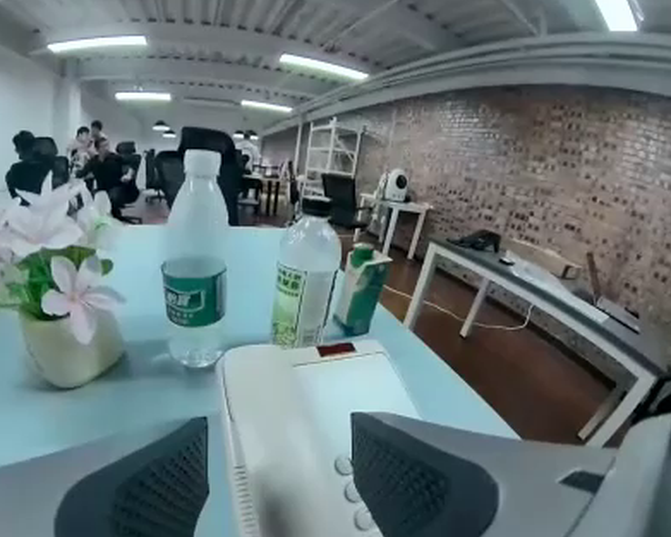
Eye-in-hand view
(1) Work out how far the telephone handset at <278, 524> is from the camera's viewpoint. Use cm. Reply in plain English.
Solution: The range from the camera to the telephone handset at <278, 524> is 10.3 cm.
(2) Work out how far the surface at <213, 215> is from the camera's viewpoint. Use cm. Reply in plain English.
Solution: The range from the camera to the surface at <213, 215> is 21.3 cm.
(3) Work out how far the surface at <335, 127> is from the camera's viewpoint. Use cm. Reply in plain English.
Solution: The range from the camera to the surface at <335, 127> is 414.7 cm.
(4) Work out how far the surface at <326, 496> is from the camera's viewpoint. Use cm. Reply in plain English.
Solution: The range from the camera to the surface at <326, 496> is 12.4 cm.
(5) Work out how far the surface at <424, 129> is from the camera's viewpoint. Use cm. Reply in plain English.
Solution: The range from the camera to the surface at <424, 129> is 327.3 cm.
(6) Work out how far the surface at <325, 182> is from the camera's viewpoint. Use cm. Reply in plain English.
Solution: The range from the camera to the surface at <325, 182> is 292.9 cm.
